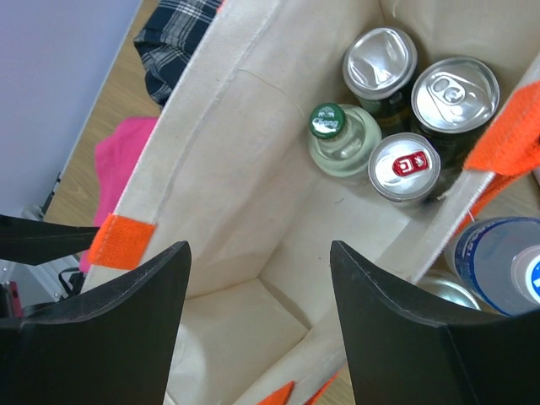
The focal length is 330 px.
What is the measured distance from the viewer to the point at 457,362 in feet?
0.174

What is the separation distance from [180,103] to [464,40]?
0.185 m

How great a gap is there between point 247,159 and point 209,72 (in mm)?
75

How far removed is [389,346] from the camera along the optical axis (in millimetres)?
75

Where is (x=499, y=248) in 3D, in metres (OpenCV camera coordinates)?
(0.131, 0.025, 0.188)

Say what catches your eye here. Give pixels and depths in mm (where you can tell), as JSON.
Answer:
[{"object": "clear green-capped bottle", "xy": [331, 128]}, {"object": "Red Bull can", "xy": [404, 165], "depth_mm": 251}]

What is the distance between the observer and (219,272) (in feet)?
1.175

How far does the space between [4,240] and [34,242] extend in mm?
17

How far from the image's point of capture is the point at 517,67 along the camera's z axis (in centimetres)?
20.8

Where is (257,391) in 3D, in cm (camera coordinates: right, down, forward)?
(-1.0, 13.5, 23.6)

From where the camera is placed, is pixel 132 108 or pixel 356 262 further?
pixel 132 108

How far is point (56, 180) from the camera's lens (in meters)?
0.658

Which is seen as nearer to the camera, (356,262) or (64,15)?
(356,262)

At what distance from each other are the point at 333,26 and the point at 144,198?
0.579 feet

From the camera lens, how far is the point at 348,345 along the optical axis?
0.114m

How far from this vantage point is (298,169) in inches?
14.22

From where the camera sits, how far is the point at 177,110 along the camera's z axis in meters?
0.209

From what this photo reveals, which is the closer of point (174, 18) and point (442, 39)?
point (442, 39)
